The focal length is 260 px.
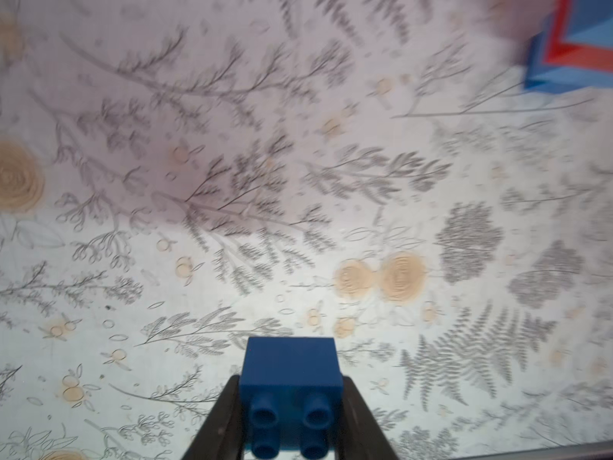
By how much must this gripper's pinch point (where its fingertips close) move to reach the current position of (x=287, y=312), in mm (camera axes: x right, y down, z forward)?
(-10, 2, 89)

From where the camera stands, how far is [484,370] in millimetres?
231

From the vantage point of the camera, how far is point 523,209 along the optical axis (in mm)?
207

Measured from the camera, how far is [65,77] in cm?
12.9

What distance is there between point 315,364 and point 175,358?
13.4cm

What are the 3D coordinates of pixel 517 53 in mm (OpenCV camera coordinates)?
(145, -113, 189)

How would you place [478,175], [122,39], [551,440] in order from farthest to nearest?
[551,440] > [478,175] > [122,39]

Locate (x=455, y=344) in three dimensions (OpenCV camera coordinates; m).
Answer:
(0.124, 0.090, 0.219)

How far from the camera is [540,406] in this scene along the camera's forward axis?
255 mm

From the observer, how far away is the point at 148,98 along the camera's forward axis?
0.458 ft

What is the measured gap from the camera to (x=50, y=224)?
5.50 inches

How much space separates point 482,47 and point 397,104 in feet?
0.23

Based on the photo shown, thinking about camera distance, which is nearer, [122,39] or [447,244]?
[122,39]

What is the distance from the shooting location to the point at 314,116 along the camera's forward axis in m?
0.16

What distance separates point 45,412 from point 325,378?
0.21 meters

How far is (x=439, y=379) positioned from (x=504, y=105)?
0.21 meters

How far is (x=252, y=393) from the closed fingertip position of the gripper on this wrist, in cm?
2.2

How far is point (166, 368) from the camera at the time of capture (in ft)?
0.56

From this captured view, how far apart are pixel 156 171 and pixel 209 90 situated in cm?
5.3

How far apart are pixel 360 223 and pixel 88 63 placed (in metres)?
0.18

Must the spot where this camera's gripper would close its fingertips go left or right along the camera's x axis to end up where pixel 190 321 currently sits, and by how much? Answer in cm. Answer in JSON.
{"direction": "left", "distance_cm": 7.4}

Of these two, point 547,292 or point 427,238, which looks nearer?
point 427,238

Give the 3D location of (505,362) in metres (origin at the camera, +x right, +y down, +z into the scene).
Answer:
(0.176, 0.111, 0.234)

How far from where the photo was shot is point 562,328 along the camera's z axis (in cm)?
23.9

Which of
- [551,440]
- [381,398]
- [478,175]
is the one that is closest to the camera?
[478,175]

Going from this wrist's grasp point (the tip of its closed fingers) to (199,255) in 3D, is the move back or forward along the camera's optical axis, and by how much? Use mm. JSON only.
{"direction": "forward", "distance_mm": 68}
